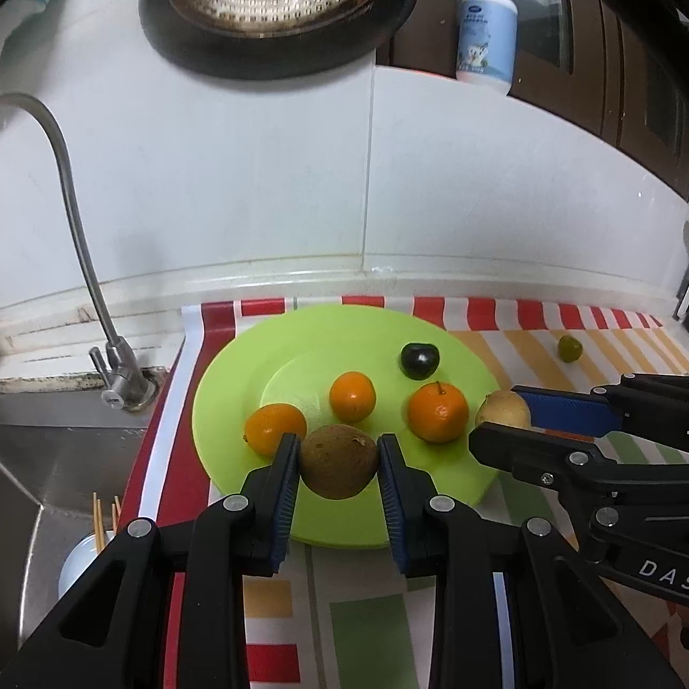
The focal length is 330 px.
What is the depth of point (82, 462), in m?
0.197
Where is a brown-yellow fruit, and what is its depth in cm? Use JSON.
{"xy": [505, 407], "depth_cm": 12.1}
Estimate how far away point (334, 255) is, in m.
0.299
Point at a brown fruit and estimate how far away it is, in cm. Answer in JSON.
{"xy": [337, 465], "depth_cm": 10.1}
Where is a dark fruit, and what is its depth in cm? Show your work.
Pixel: (420, 360)
Edge pixels: (399, 361), (439, 361)
Span in the image = 439 - 399 = 40 px
Physical span ≈ 3.1 cm
Depth = focal length * physical span / span in the image = 330 * 3.1 / 40 = 25.6 cm
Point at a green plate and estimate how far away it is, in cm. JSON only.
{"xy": [293, 355], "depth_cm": 26.4}
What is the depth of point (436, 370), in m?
0.252
